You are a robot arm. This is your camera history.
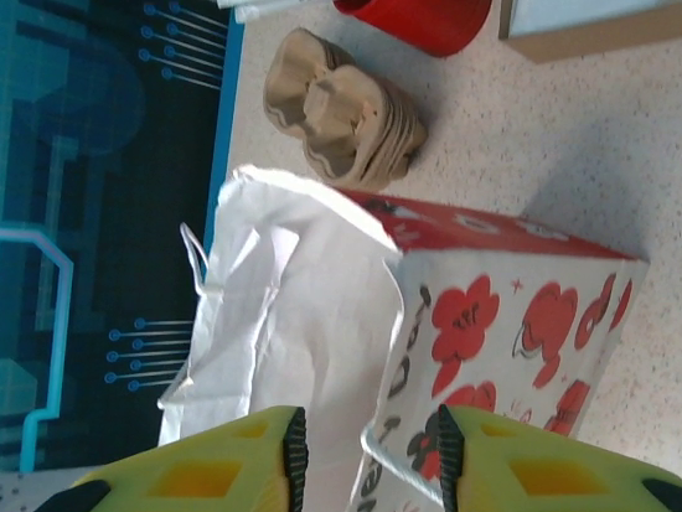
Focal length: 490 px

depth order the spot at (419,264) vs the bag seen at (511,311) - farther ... bag seen at (511,311)
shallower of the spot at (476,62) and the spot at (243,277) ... spot at (243,277)
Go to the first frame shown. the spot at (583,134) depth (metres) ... 0.362
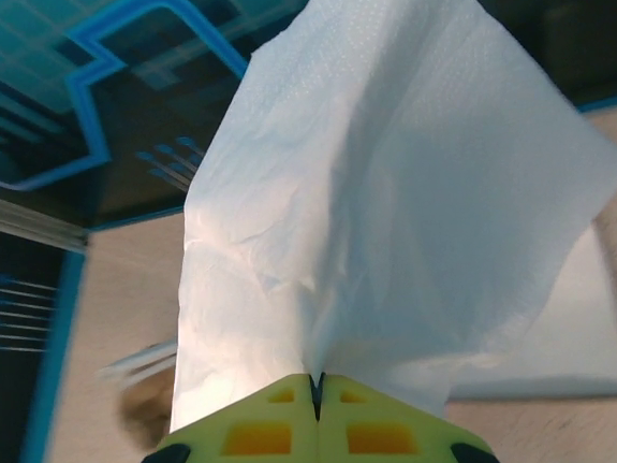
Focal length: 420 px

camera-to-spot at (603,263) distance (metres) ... 0.337
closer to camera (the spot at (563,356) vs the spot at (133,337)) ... spot at (563,356)
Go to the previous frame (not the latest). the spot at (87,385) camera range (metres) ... 0.813
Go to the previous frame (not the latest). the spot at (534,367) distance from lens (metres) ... 0.249
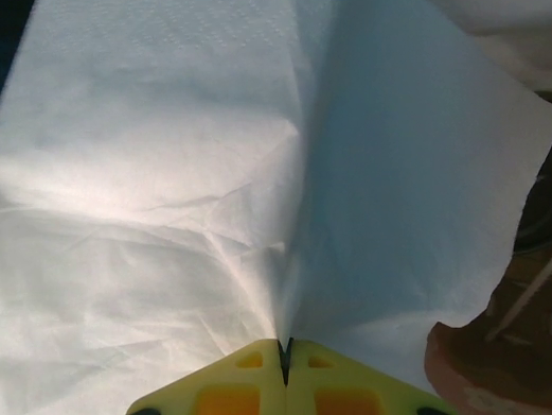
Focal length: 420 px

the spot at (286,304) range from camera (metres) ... 0.096
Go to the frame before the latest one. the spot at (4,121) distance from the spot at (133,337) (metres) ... 0.333
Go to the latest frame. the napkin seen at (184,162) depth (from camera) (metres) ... 0.107
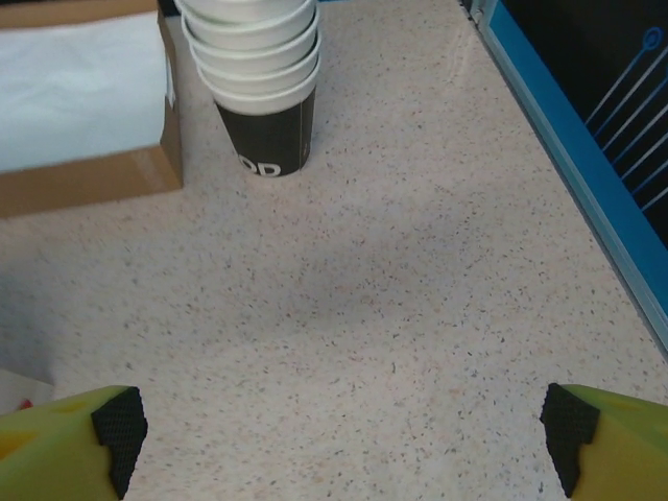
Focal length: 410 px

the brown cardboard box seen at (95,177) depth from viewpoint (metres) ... 0.329
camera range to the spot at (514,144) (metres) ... 0.400
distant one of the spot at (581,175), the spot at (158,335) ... spot at (581,175)
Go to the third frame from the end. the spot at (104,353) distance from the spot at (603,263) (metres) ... 0.665
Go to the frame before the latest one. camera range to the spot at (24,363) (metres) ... 0.116
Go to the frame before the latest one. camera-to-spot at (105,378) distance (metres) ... 0.115
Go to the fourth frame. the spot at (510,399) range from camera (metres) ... 0.287
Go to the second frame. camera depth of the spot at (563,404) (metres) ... 0.348
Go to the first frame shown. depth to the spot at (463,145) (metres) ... 0.450
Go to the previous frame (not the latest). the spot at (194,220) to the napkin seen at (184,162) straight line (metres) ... 0.015
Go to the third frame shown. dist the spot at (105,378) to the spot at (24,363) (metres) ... 0.023
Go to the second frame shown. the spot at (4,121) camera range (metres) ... 0.490
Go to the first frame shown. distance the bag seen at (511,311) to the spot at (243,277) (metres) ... 0.137
